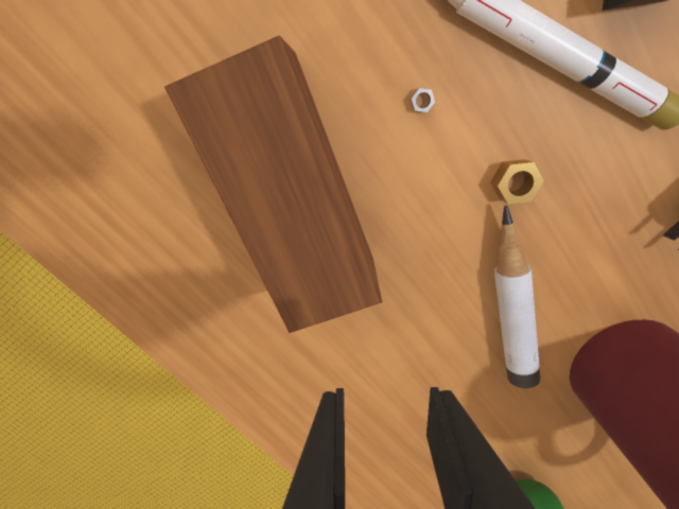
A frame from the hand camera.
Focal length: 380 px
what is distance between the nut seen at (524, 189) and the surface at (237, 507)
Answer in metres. 1.421
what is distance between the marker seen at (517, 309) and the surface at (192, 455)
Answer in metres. 1.240
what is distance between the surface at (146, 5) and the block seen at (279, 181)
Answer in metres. 0.104
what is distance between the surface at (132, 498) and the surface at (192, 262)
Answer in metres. 1.410
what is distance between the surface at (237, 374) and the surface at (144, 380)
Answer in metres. 0.977
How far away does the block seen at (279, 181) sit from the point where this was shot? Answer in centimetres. 14.3
